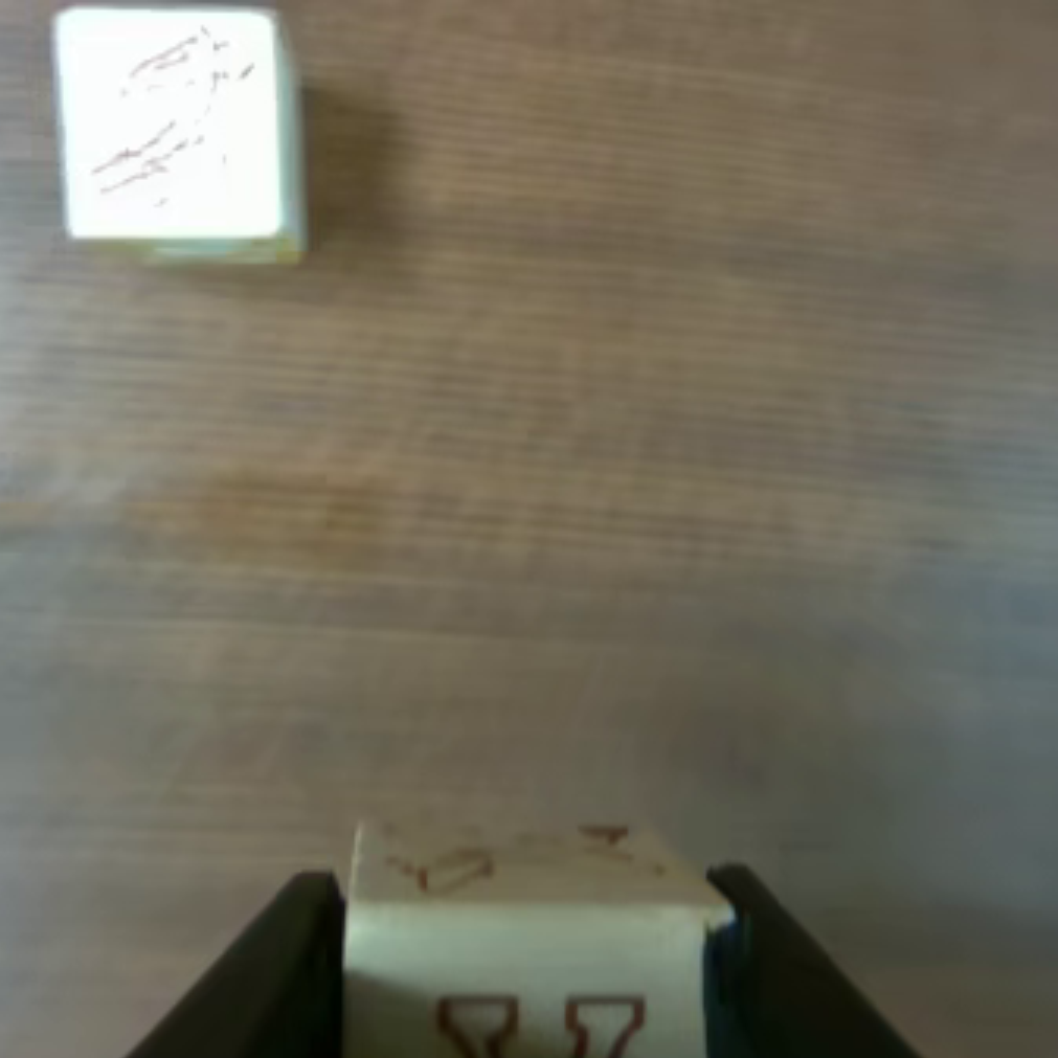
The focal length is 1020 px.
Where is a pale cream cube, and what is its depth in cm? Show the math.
Location: (183, 114)
Edge pixels: (61, 134), (299, 134)
Apparent size = 299 - 61 = 238 px
Actual size: about 3.3 cm
Distance = focal length * actual size / apparent size = 1020 * 3.3 / 238 = 14.1 cm
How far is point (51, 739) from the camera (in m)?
0.18
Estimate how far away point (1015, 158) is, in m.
0.18
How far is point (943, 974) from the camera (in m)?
0.21
